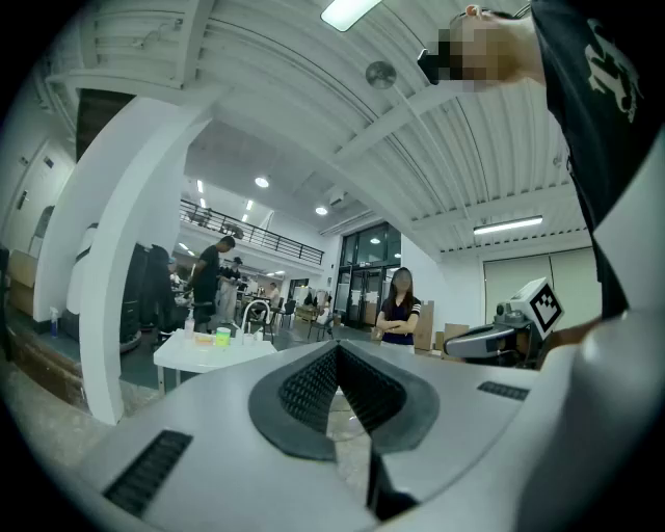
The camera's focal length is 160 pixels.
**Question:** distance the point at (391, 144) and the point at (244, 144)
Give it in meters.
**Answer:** 5.618 meters

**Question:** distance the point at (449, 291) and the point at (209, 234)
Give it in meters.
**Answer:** 8.209 meters

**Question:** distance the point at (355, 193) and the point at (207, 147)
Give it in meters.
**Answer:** 6.577 meters

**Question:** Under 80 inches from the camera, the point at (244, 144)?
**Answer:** no

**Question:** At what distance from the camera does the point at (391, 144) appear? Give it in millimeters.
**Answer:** 1423 millimeters

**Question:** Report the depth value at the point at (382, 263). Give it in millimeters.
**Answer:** 5844 millimeters

